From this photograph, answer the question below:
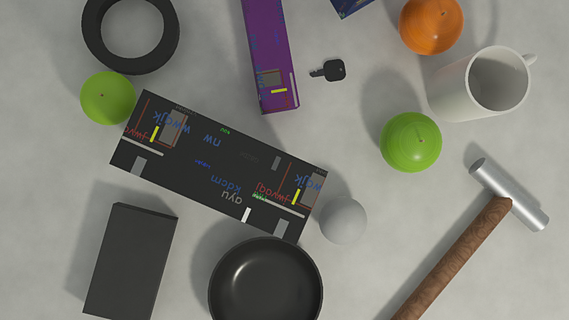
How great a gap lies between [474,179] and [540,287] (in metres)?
0.162

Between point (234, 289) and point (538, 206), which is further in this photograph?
point (538, 206)

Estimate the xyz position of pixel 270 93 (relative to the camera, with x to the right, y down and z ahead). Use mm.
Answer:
(-16, -76, 598)

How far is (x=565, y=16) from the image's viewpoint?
0.673m

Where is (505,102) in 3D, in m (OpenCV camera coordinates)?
(0.247, -0.064, 0.587)

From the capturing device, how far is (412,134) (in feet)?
1.919

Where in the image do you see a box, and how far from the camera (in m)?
(218, 167), 0.412 m

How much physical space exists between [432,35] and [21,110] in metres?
0.478

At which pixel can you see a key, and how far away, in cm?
[331, 70], 64.0 cm

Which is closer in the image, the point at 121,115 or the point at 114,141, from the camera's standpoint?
the point at 121,115

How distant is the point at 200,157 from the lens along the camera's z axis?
16.18 inches

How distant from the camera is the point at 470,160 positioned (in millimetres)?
659

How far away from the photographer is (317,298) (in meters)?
0.614

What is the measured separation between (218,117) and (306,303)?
0.804 feet

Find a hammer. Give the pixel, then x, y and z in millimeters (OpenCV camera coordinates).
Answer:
(474, 236), at (229, 92, 634)

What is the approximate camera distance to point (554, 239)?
67.0 cm

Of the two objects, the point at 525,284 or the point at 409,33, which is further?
the point at 525,284

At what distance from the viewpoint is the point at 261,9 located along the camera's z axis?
598 mm

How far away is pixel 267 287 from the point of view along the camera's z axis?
62.9 centimetres

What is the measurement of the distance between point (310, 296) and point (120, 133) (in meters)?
0.296
